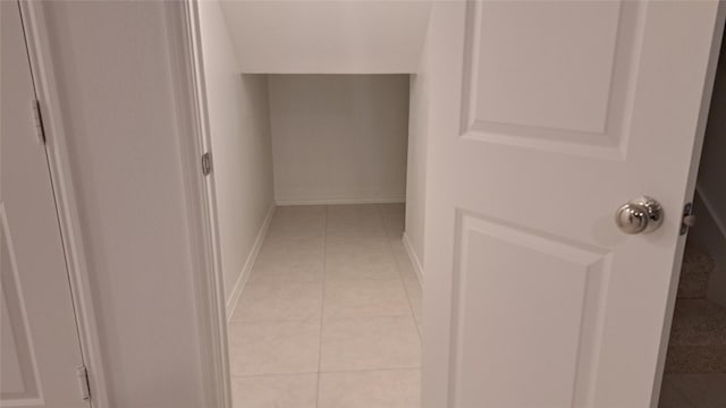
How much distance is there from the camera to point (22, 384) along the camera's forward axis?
158cm

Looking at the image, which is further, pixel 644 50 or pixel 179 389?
pixel 179 389

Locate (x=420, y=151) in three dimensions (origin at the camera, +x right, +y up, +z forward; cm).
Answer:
(31, 28, 292)

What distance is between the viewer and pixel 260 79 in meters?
3.69

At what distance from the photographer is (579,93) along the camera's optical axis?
1079 mm

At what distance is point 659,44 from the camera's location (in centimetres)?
94

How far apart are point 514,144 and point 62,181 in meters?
1.12

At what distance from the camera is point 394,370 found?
2.15 m

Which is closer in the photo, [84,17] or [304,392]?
[84,17]

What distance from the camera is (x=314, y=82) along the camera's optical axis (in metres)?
4.05

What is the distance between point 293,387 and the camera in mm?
2059

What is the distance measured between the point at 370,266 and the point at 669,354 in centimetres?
169

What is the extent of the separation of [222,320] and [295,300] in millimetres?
1144

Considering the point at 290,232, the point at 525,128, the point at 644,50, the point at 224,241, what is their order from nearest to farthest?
the point at 644,50, the point at 525,128, the point at 224,241, the point at 290,232

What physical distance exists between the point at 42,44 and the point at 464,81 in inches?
39.5

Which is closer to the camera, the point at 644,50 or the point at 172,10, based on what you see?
the point at 644,50

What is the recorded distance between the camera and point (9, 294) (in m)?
1.50

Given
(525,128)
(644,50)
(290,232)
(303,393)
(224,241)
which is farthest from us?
(290,232)

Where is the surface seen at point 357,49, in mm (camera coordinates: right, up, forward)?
(-27, 825, 2908)

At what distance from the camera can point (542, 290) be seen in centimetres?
123

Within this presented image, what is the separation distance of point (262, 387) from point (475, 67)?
56.5 inches

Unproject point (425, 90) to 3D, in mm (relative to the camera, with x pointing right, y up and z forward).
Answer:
(311, 563, 2693)

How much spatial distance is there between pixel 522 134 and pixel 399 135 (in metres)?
3.11
